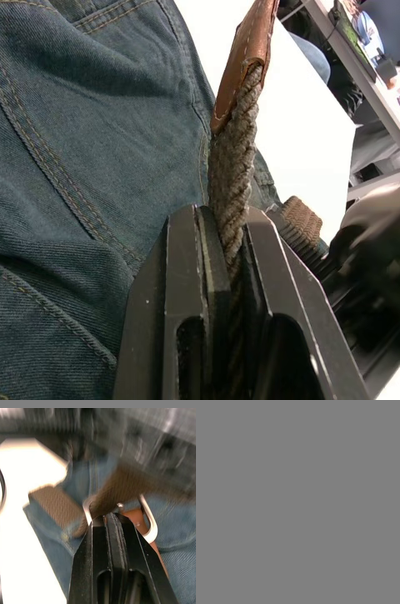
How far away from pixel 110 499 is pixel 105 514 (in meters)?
0.014

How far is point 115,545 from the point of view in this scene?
6.3cm

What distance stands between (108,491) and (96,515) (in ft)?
0.083

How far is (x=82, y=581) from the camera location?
5.5 cm

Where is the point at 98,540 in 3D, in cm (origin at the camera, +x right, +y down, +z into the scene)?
(0.0, 1.4, 6.4)

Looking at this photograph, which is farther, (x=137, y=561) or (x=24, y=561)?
(x=24, y=561)

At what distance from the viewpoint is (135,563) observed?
61 millimetres

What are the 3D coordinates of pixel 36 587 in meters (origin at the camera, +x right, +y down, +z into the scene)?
(-0.069, 0.092, 0.182)

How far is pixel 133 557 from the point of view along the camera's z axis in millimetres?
62

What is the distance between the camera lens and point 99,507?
9.4cm

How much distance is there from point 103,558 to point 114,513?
0.082 ft

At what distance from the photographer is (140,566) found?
6.1 cm

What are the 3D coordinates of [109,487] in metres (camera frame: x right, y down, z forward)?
(0.006, -0.009, 0.077)

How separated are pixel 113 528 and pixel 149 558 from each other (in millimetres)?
19

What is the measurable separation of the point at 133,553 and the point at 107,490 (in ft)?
0.107

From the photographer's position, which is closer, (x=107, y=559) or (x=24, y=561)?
(x=107, y=559)

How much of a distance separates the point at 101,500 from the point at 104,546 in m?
0.033

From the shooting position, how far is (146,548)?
2.55 inches

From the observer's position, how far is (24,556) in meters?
0.211

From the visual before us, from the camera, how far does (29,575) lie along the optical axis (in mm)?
193
